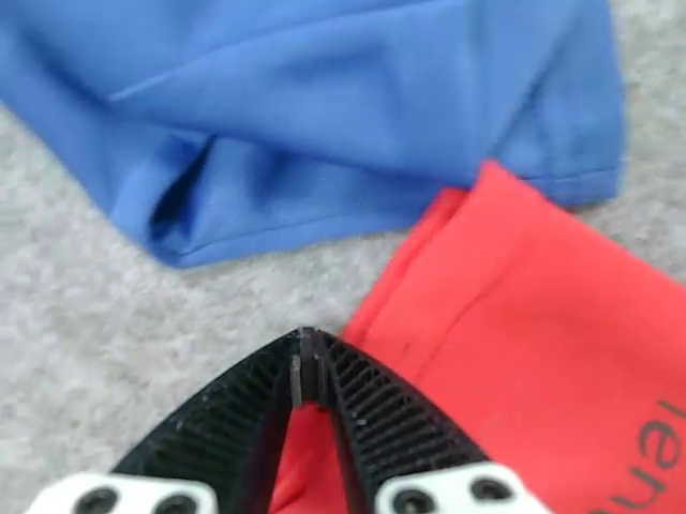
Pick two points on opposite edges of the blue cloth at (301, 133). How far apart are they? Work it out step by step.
Actual size ≈ 13.1 cm
Opposite edges: (36, 133), (622, 133)
Size in the image = 622 − 36 = 586 px
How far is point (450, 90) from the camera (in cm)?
9.0
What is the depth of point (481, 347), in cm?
11.8
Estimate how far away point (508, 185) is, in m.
0.111
